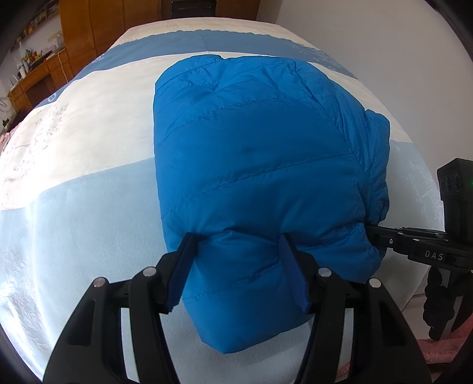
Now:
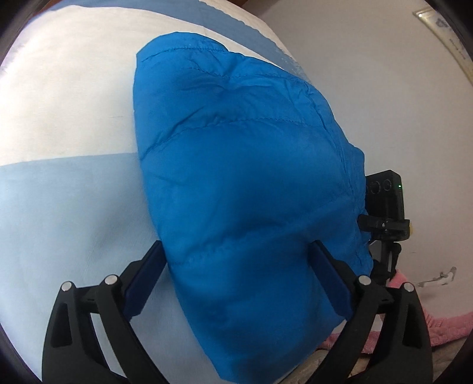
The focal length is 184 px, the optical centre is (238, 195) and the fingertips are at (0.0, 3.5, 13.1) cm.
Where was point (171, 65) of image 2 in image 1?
[172, 89]
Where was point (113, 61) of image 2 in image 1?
[134, 104]
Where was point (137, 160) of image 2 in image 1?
[154, 161]
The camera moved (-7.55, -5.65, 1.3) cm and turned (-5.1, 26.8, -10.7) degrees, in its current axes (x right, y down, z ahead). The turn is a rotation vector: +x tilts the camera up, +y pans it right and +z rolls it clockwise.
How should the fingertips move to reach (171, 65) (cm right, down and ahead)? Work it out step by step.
In image 1: (172, 89)
Lens distortion: significant, but it mostly cancels in the depth
Without the rotation = (172, 89) rotated by (5.1, -26.8, 10.7) degrees = (70, -1)
Parallax in x = 70 - 171 = -101 px
Pixels from centre = 70 - 238 = -168 px
Depth = (focal length * move right - pixels from centre * move ahead) / parallax = (184 * (-7.55) - (-168) * 1.3) / (-101) = (-1389.2 - (-218.4)) / (-101) = -1170.8 / (-101) = 11.6 cm
Right of the camera: about -5.6 cm
Down from the camera: about -10.7 cm
Offset = (right, down, depth) - fingertips = (-5.6, -10.7, 11.6) - (0.0, 3.5, 13.1) = (-5.6, -14.2, -1.5) cm
Is that point where the fingertips would close? no
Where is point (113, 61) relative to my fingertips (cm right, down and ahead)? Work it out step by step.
In image 1: (134, 104)
Lens distortion: too large to triangulate
Depth: about 11.9 cm
Right of the camera: about -13.2 cm
Down from the camera: about -14.1 cm
Offset = (right, down, depth) - fingertips = (-13.2, -14.1, 11.9) - (0.0, 3.5, 13.1) = (-13.2, -17.6, -1.2) cm
Is that point where the fingertips would close? no
